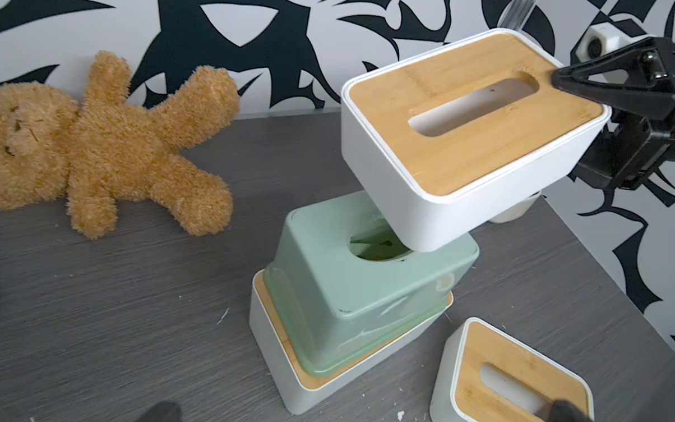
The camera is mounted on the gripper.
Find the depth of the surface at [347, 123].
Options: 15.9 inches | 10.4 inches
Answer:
10.4 inches
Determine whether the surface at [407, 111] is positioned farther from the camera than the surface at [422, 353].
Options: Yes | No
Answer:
No
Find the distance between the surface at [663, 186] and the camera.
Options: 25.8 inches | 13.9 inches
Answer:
25.8 inches
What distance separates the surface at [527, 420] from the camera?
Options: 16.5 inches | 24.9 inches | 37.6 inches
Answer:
16.5 inches
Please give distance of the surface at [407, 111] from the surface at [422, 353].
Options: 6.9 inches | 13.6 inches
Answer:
13.6 inches
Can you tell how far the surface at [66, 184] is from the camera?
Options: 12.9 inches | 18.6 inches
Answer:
18.6 inches
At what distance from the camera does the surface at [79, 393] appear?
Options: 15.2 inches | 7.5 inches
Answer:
15.2 inches
